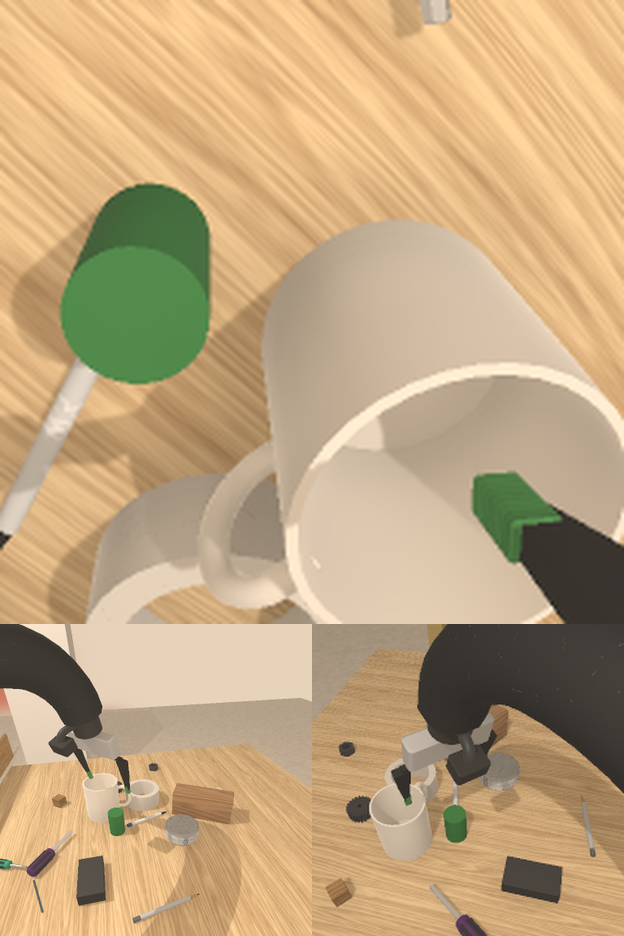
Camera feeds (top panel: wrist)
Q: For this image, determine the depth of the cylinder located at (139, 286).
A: approximately 21.0 cm
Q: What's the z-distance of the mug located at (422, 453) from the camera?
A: approximately 30.2 cm
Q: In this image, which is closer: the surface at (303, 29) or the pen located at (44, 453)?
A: the surface at (303, 29)
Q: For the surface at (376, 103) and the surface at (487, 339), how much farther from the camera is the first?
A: approximately 6.7 cm
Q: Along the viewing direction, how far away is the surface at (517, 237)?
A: approximately 28.4 cm
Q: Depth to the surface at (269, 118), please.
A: approximately 25.8 cm
